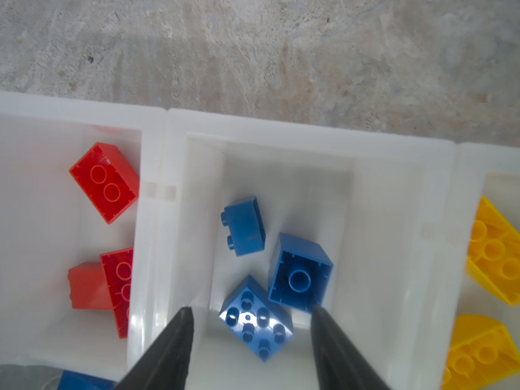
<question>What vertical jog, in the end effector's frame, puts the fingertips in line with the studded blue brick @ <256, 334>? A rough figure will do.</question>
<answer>0.07 metres down</answer>
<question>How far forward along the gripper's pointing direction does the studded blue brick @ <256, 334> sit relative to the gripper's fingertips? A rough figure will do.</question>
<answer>Around 0.04 metres</answer>
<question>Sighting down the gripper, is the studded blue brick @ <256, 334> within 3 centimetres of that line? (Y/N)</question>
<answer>N</answer>
